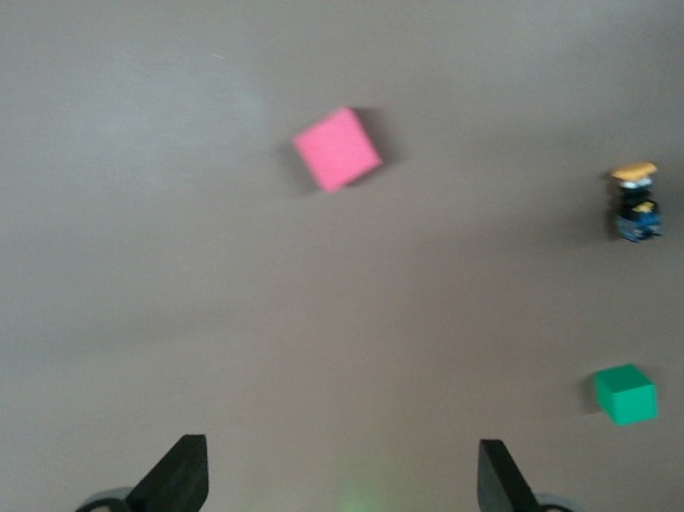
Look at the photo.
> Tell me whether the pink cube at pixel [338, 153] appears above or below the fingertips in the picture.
above
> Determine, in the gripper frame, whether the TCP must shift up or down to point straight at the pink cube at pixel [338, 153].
up
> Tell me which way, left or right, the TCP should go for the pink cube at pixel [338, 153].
left
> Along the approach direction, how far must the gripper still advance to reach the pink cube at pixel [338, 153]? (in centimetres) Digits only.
29.5
